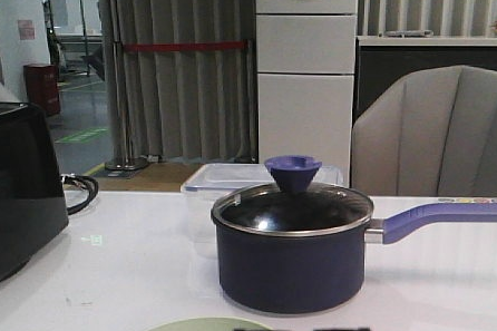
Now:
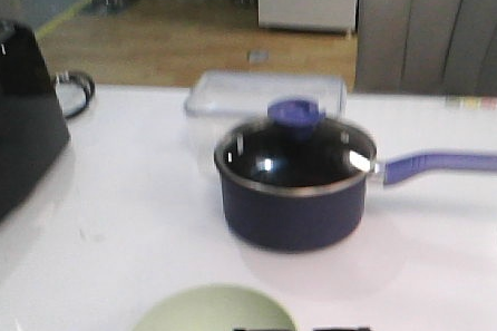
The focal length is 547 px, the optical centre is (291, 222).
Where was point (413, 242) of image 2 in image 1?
[419, 302]
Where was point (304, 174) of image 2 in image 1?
[301, 222]
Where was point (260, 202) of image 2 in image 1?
[255, 250]
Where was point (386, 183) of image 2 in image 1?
[385, 240]
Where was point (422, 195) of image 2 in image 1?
[424, 265]
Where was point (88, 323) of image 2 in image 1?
out of view
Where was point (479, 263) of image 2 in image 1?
[491, 319]
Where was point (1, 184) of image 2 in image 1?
out of view
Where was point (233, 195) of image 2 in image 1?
[227, 247]
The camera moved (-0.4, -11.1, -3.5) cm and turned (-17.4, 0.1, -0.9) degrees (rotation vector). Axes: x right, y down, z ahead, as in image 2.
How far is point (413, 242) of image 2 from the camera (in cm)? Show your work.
Match in image 1: (419, 302)
Lens distortion: small
Corrected for the turn = (419, 302) rotated by (17.4, -0.1, 0.9) degrees = (418, 137)
Disparity in y = 137 - 242 = -105 px
Pixels from centre = 137 - 222 = -85 px
Depth = (focal length × move down - pixels from centre × move ahead) / disparity = (547 × (-11.1) - (-85) × (-3.5)) / (-105) = (-6071.7 - 297.5) / (-105) = -6369.2 / (-105) = 60.7 cm
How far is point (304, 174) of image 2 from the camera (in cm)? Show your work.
Match in image 1: (301, 222)
Lens distortion: small
Corrected for the turn = (301, 222) rotated by (17.4, -0.1, 0.9) degrees = (302, 51)
Disparity in y = 51 - 174 = -123 px
Pixels from centre = 51 - 222 = -171 px
Depth = (focal length × move down - pixels from centre × move ahead) / disparity = (547 × (-11.1) - (-171) × (-3.5)) / (-123) = (-6071.7 - 598.5) / (-123) = -6670.2 / (-123) = 54.2 cm
